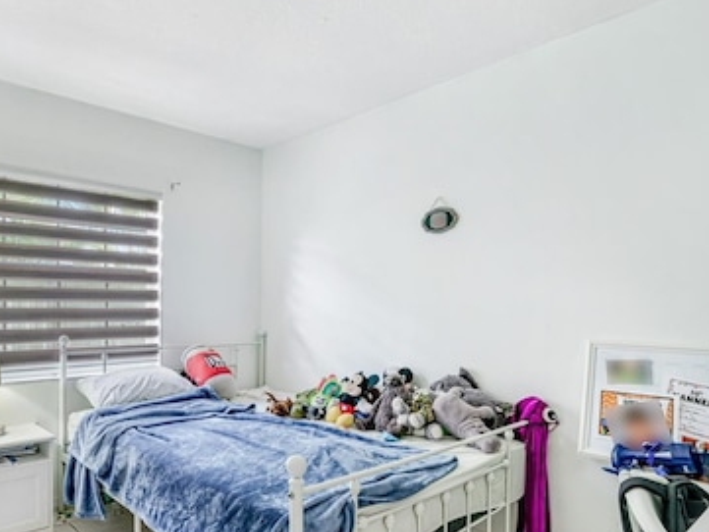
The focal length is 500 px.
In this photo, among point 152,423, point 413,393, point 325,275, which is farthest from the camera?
point 325,275

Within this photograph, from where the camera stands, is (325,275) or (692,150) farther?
(325,275)

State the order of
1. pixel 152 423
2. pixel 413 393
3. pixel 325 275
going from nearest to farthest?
pixel 152 423 < pixel 413 393 < pixel 325 275

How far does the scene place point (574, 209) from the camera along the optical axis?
2765 millimetres

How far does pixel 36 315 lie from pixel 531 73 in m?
3.16

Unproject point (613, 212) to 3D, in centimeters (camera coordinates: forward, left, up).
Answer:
(266, -117, 22)

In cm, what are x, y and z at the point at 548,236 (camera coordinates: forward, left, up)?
(282, -95, 13)

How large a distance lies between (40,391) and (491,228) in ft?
9.43

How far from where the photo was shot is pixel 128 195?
338cm

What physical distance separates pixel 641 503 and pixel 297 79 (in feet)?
8.61

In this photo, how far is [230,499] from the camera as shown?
64.7 inches

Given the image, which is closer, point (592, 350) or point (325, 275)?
point (592, 350)

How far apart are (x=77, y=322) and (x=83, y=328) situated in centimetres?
6

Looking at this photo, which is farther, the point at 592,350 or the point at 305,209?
the point at 305,209

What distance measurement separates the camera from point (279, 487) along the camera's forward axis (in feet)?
5.67

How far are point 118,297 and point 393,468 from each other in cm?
236

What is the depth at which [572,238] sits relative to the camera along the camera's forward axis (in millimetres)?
2754

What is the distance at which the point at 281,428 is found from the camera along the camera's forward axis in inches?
98.0

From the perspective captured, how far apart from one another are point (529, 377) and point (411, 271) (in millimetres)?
931

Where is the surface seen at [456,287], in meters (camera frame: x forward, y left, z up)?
(3.10, -0.56, -0.15)

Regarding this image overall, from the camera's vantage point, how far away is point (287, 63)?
9.41 feet

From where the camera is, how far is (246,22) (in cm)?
244

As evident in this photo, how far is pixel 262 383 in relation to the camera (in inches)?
161
